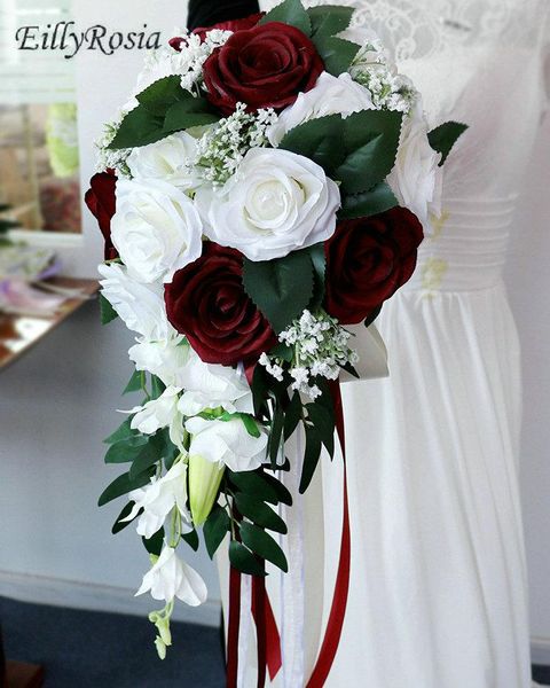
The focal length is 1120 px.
A gripper closing on the white rose at column 272, row 205 needs an opening of about 9.3 centimeters.
Taking its longest dimension, the burgundy rose at column 218, row 309 measures about 7.7 centimeters.
Width-wise, the green leaf at column 280, row 287 comes in at 5.0 centimeters.
The green leaf at column 280, row 287 sits 76.0 centimeters from the camera.
